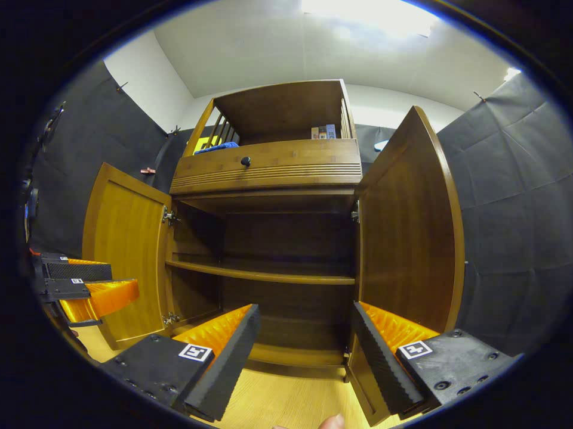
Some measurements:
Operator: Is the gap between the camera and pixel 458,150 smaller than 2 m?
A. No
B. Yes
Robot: B. Yes
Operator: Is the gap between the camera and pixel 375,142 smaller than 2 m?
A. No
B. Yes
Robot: B. Yes
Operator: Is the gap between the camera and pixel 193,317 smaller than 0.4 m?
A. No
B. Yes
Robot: A. No
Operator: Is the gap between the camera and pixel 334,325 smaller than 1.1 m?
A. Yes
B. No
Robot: A. Yes
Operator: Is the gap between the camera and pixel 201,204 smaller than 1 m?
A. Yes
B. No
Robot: A. Yes
